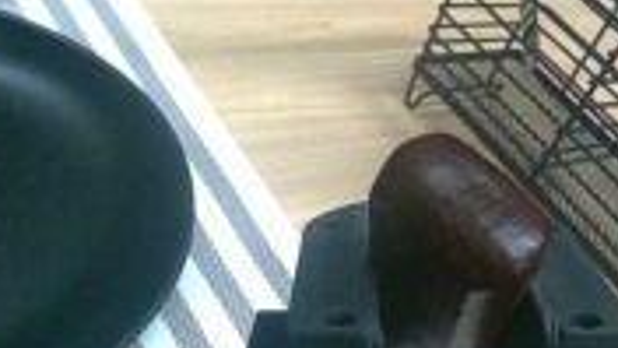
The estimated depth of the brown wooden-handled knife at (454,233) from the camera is 3.2in.
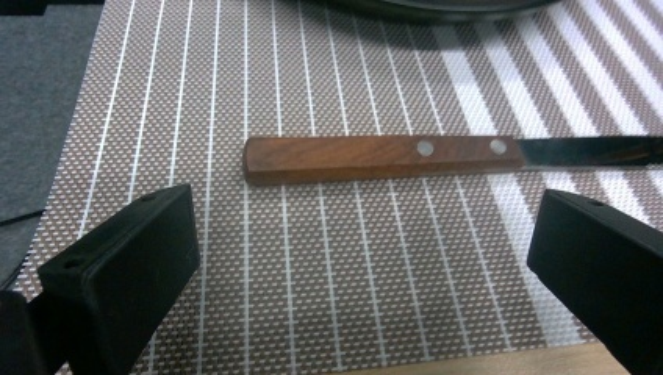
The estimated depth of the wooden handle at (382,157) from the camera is 4.6in.
